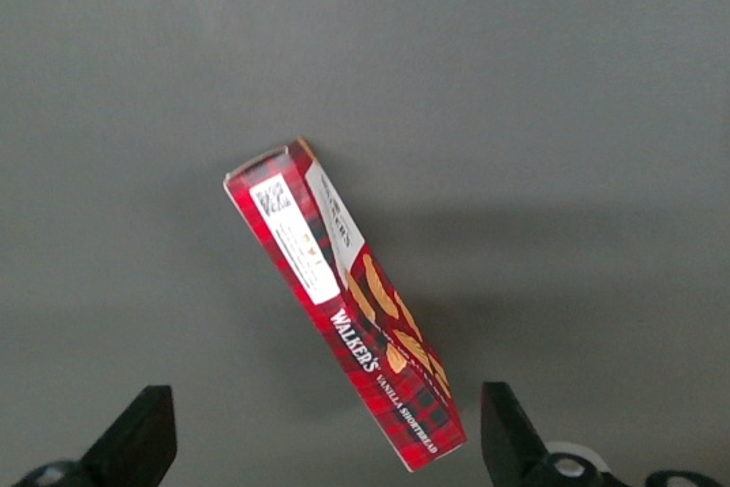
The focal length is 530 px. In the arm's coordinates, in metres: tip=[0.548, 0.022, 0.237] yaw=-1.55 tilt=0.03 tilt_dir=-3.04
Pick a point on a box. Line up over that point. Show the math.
Box: pixel (282, 191)
Where the gripper would land: (339, 258)
Gap right in the picture: about -0.030 m
Gap up in the picture: about 0.043 m
Picture right, in the arm's axes = (cos(yaw), sin(yaw)) = (cos(-1.55), sin(-1.55)) = (0.021, -1.000)
Picture up, in the arm's axes = (-sin(yaw), cos(yaw)) = (1.000, 0.021)
Move = gap right * picture right + gap up * picture up = -0.030 * (0.021, -1.000) + 0.043 * (1.000, 0.021) = (0.042, 0.031) m
New position = tip + move = (0.548, 0.022) + (0.042, 0.031) = (0.590, 0.053) m
Length of the move = sqrt(0.042^2 + 0.031^2) = 0.052 m
Lined up before moving (within 0.02 m)? 0.052 >= 0.02, so no
